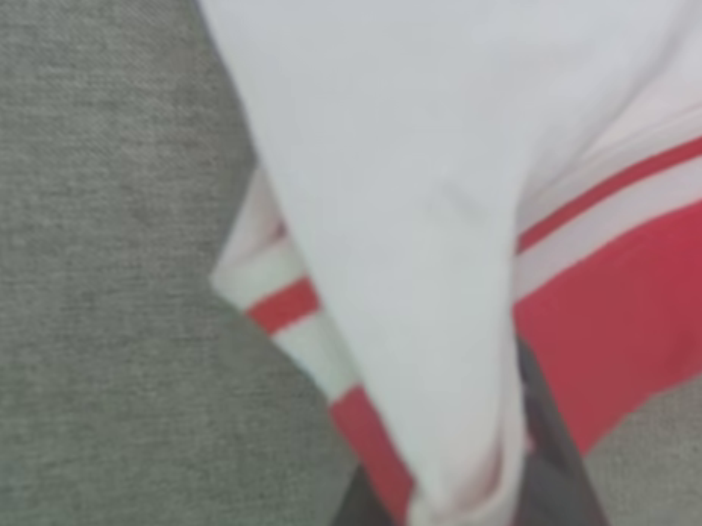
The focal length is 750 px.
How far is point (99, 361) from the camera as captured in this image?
0.485ft

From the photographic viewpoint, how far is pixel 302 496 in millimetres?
151

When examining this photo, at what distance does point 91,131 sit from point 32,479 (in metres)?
0.065

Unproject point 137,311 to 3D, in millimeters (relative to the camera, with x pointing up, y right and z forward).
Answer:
(-9, -39, 149)

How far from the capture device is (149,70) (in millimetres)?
154

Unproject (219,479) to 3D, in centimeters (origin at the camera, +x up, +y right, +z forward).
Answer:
(-4.2, -2.5, 14.9)

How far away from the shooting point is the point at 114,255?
15.0 cm

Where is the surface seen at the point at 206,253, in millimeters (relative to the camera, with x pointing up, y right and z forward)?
(2, -27, 152)

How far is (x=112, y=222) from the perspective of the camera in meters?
0.150

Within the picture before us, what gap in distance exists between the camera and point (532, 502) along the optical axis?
0.070m

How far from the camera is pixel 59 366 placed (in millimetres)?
147

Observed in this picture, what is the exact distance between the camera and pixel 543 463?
0.243 ft

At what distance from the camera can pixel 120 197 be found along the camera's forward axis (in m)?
0.151

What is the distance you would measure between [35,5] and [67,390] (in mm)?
71
